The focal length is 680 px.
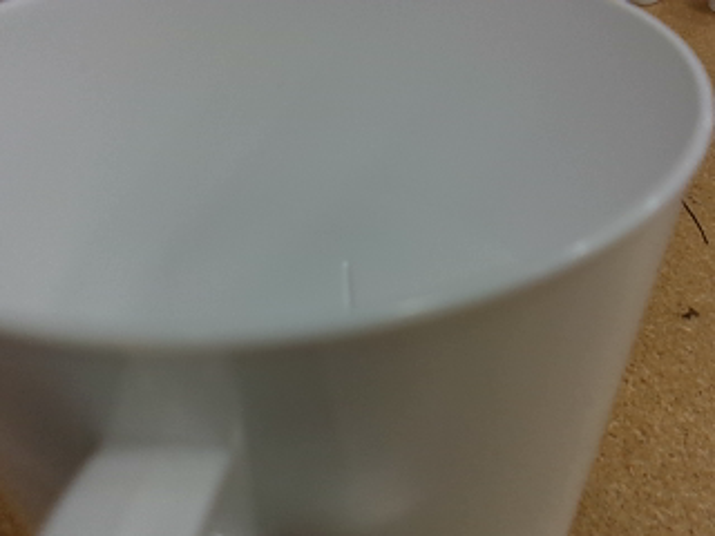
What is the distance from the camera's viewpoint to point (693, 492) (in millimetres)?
227

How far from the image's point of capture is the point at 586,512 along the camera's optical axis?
0.723 feet

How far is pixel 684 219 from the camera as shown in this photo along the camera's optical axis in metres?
0.337

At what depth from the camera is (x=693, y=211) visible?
0.342 m

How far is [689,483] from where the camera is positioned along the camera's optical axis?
0.229 m

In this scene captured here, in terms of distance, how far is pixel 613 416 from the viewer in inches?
9.82

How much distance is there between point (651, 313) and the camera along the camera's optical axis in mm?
288

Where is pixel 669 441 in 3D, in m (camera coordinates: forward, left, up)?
(0.241, -0.105, -0.061)

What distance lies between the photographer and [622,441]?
241 millimetres

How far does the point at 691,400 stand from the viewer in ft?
0.835
